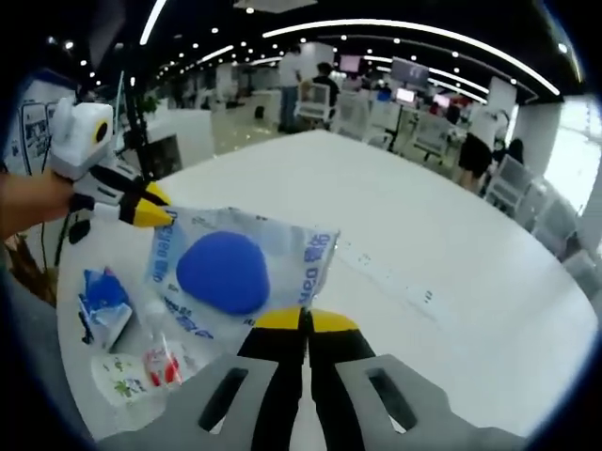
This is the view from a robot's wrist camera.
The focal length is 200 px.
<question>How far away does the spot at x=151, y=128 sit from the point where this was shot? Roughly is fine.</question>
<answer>~124 cm.</answer>
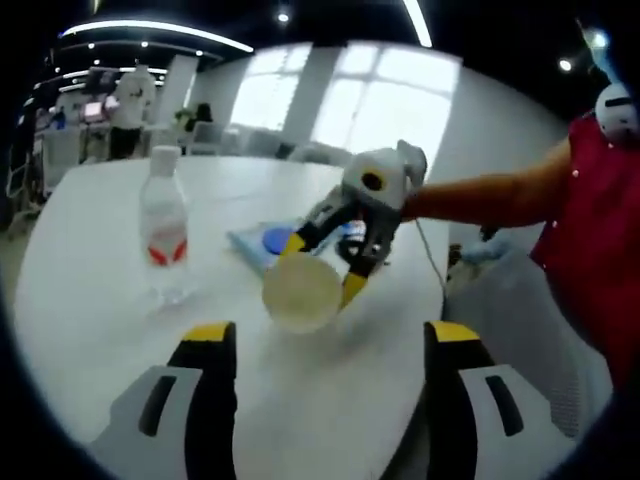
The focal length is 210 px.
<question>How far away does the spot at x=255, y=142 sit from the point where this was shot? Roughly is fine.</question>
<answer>~237 cm.</answer>
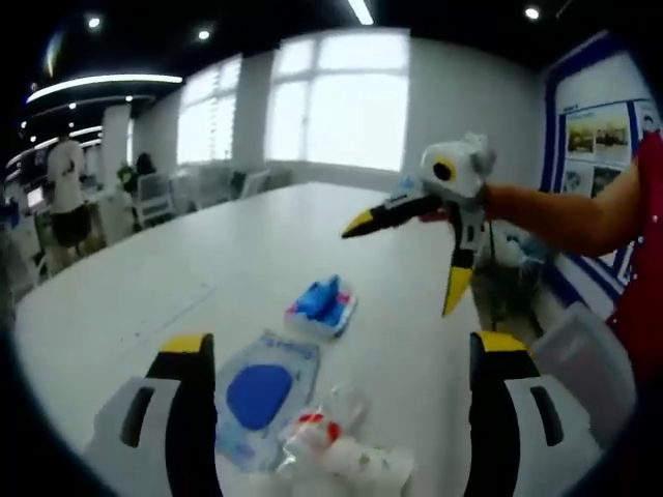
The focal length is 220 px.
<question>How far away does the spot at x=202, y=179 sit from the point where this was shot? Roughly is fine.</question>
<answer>~198 cm.</answer>
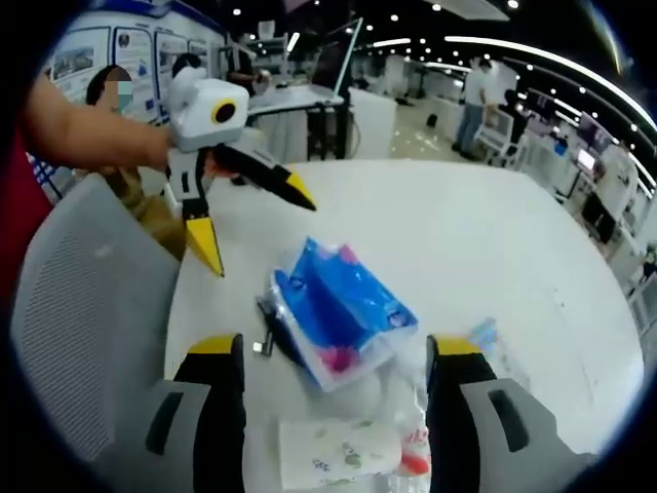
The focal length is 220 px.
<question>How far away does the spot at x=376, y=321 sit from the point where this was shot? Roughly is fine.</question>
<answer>~17 cm.</answer>
